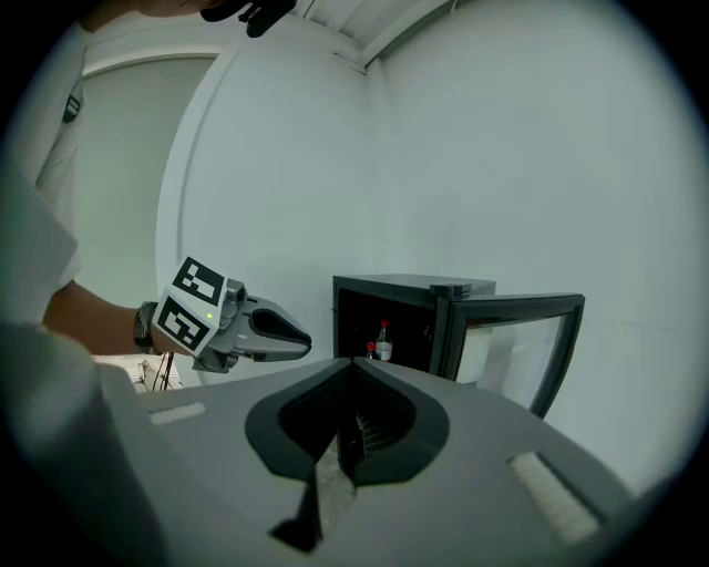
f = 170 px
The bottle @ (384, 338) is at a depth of 18.1in.
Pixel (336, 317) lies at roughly 16.5in from the camera.
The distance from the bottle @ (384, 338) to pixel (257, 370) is 18.3in.
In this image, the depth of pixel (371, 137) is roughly 27.7in.
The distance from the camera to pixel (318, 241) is 24.1in.
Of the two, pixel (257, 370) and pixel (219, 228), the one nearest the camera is pixel (219, 228).
